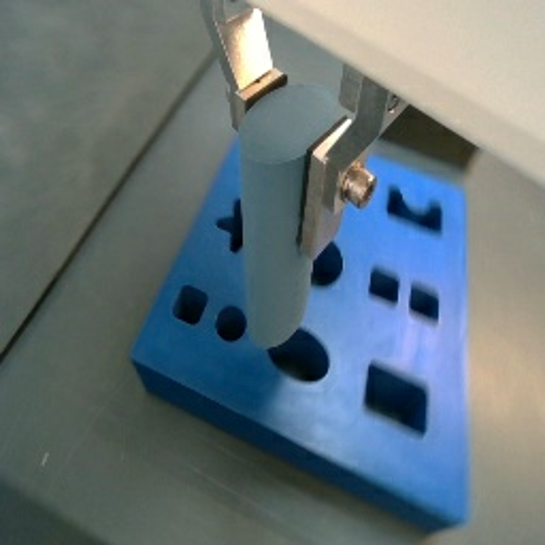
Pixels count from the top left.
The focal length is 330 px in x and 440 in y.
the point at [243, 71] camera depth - 125 millimeters
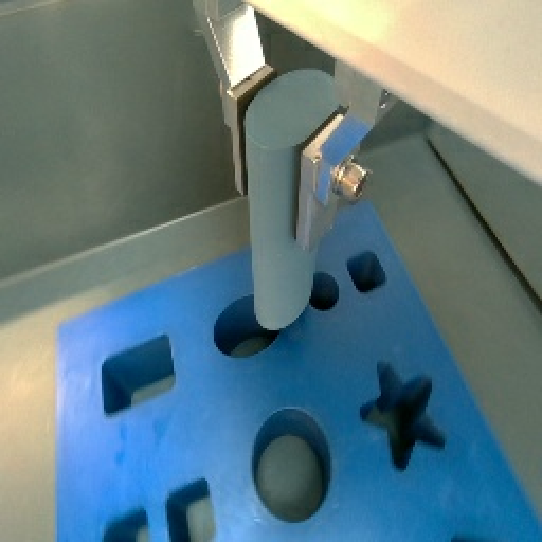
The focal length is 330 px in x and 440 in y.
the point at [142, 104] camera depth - 255 millimeters
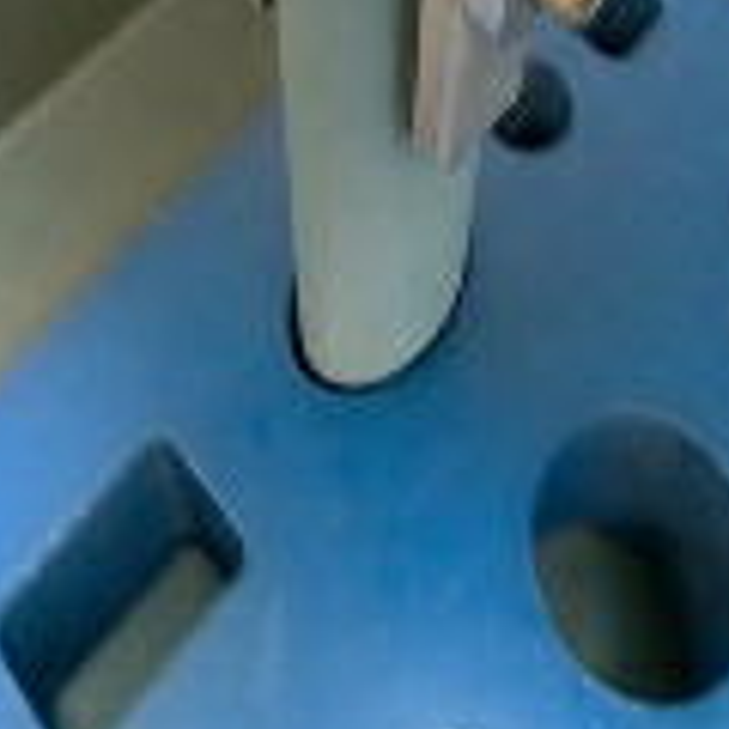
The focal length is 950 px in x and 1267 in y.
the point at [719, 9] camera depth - 232 millimeters
